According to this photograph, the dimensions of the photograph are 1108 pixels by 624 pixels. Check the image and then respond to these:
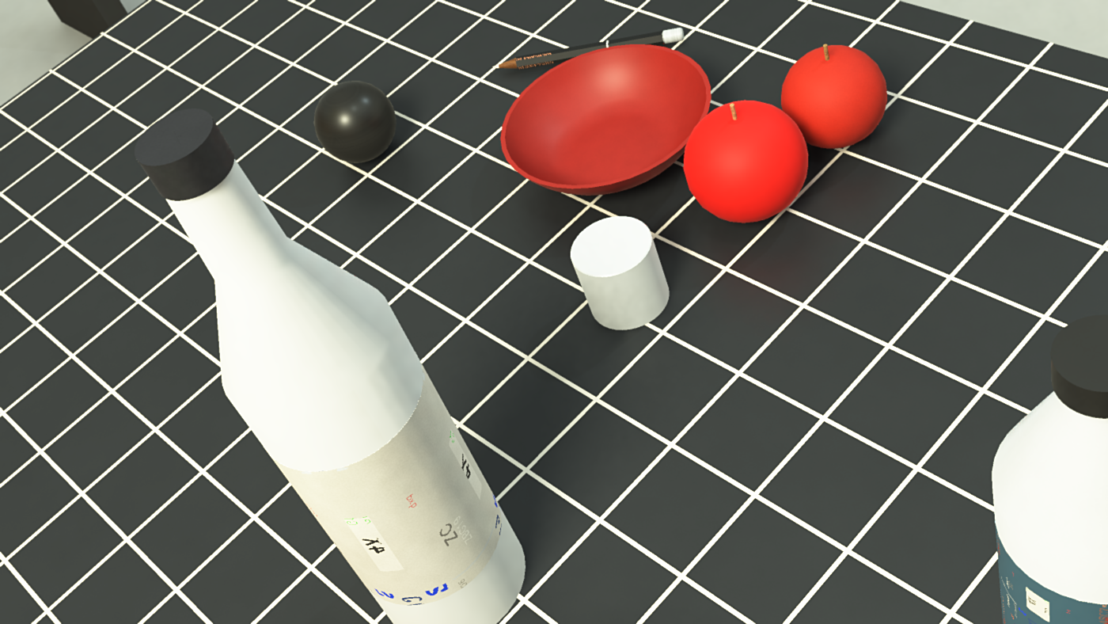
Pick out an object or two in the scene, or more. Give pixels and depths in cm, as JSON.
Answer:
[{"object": "bottle", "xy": [338, 396], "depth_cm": 52.1}, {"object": "cylinder", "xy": [620, 272], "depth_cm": 72.6}]

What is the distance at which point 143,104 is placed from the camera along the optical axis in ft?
3.526

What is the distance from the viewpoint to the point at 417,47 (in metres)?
1.018

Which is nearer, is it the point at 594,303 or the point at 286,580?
the point at 286,580

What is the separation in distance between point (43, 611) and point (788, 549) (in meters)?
0.416

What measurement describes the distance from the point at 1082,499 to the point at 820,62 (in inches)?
16.41

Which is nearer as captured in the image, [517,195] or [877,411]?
[877,411]

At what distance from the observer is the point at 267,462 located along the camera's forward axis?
77.0cm

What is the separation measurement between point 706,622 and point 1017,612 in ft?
0.573

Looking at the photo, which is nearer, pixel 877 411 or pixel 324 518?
pixel 324 518

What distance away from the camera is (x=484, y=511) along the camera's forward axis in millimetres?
621

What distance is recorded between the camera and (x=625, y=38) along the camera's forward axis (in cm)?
93.5

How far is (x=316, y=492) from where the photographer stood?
562 millimetres

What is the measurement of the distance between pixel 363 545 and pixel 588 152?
365 mm

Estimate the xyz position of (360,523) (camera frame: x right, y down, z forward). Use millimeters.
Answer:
(-84, 92, 576)

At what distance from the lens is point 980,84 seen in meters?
0.814

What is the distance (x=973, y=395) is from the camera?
2.178 ft

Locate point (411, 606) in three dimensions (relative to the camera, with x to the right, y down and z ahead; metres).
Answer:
(-0.068, 0.139, 0.626)
